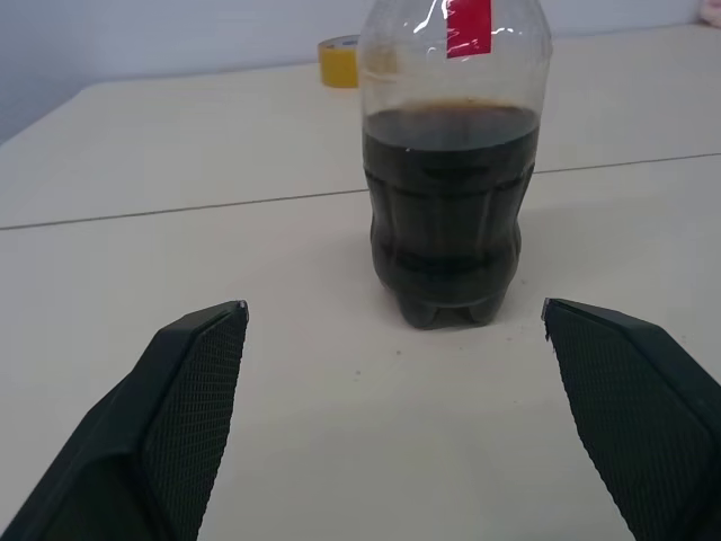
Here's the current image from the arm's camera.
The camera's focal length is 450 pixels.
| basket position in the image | Not found. |
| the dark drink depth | 15.6 cm. |
